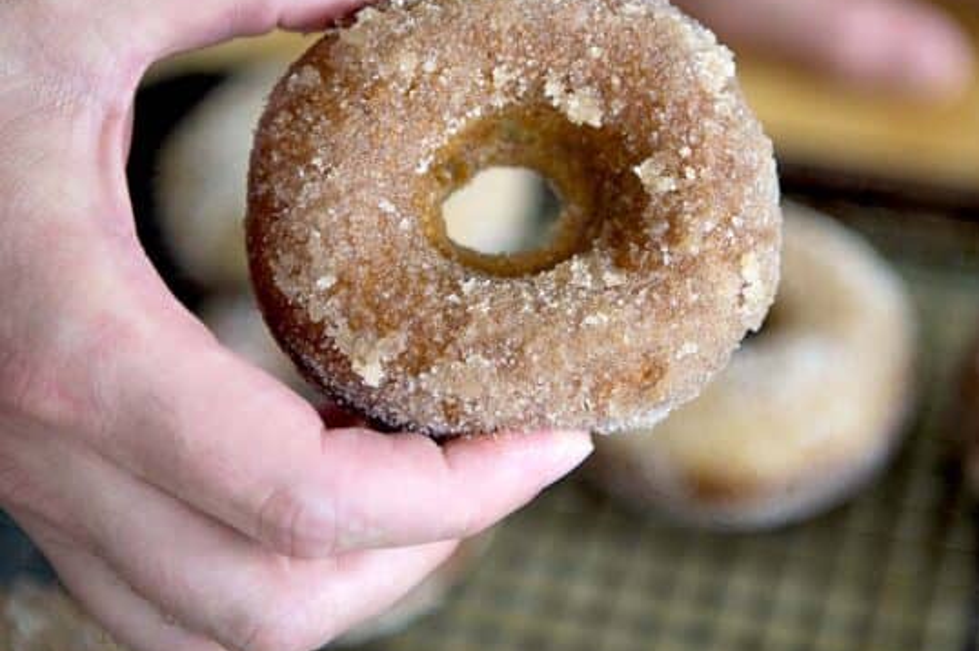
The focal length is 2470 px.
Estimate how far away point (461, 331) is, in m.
0.375
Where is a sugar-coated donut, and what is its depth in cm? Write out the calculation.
Pixel: (543, 115)
Endpoints: (248, 224), (776, 188)
Apparent size = sqrt((776 - 248)^2 + (224 - 188)^2) = 529 px
Real size ≈ 8.2 cm
Depth = focal length * real size / apparent size = 2470 * 8.2 / 529 = 38.3 cm
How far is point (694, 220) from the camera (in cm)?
37.8
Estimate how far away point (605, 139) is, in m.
0.388
